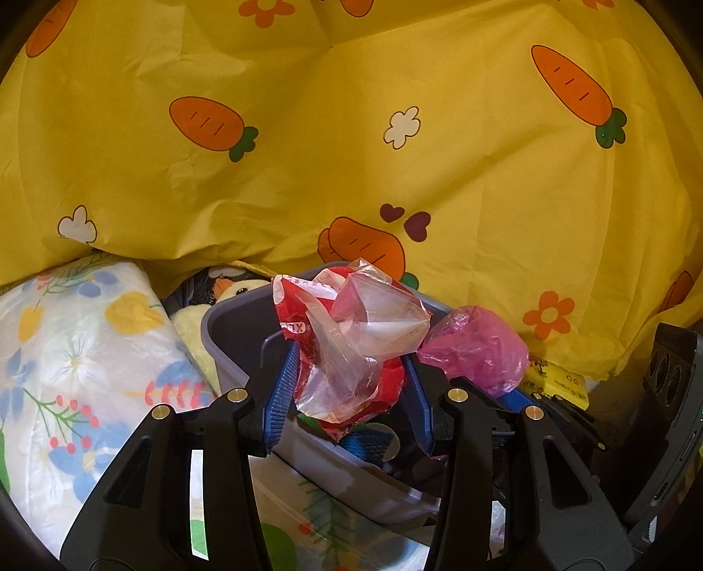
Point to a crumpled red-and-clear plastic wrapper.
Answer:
(351, 338)

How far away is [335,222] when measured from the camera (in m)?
0.42

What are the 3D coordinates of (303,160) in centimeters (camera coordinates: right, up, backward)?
(-7.8, 21.1, -43.7)

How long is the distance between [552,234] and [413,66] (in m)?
0.31

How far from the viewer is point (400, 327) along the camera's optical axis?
0.10 metres

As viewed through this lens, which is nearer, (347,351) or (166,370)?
(347,351)

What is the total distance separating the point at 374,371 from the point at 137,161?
0.41 metres

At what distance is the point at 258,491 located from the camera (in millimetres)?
142

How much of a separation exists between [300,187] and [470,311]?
1.289 ft

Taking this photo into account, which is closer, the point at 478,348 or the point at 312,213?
the point at 478,348

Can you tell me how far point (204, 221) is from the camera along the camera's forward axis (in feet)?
1.34

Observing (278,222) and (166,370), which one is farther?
(278,222)

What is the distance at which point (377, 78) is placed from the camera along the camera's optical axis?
32.7 cm

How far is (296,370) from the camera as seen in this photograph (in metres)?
0.10

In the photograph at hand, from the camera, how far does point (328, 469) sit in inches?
5.34

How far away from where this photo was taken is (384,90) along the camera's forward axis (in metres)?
0.33

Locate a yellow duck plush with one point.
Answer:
[237,292]

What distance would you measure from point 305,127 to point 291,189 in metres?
0.12

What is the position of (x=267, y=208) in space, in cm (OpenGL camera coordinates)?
(-15.2, 13.4, -47.7)
